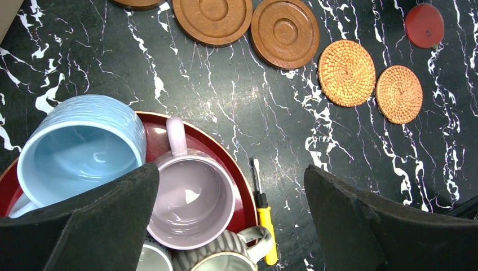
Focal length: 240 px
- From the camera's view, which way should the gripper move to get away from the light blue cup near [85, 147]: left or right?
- Right
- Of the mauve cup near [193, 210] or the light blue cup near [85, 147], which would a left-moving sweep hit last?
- The light blue cup
